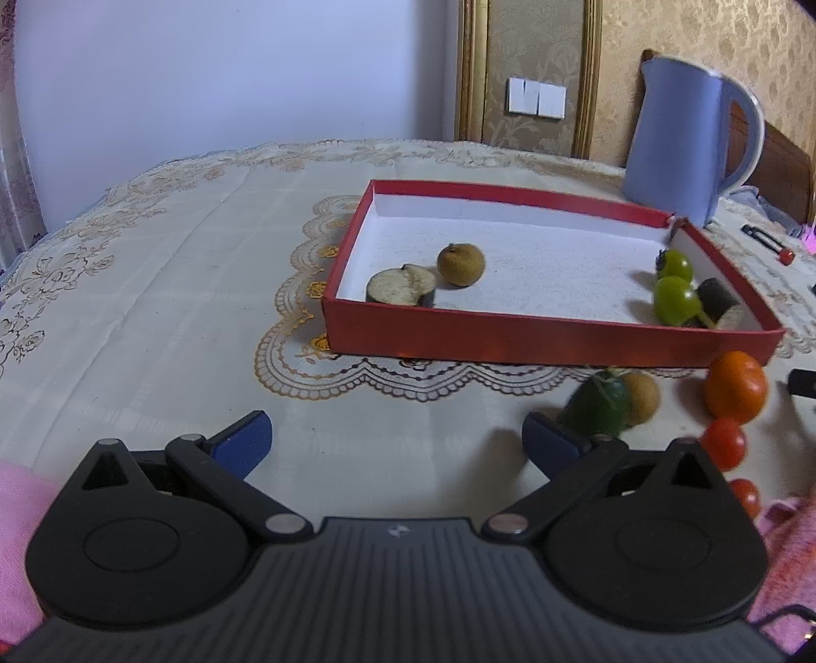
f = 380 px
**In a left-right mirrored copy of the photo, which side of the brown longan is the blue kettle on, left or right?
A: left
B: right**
A

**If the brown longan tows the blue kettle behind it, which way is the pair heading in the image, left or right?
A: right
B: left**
B

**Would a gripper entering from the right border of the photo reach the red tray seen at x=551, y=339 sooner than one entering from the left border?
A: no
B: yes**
B

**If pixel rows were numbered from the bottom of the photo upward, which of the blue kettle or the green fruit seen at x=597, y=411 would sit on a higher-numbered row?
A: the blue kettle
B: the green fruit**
A

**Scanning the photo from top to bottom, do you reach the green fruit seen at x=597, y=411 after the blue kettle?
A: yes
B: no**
A

